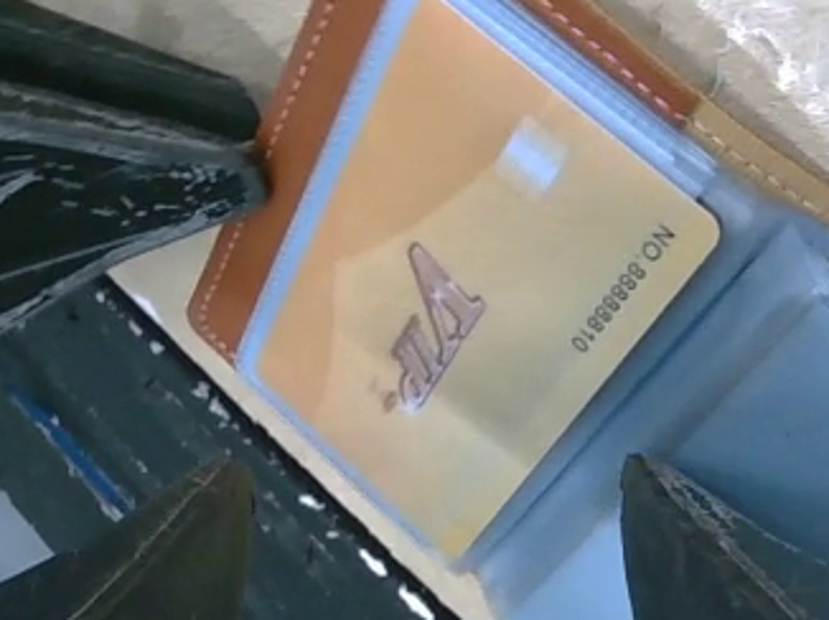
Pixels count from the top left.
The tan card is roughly 5.4 centimetres across.
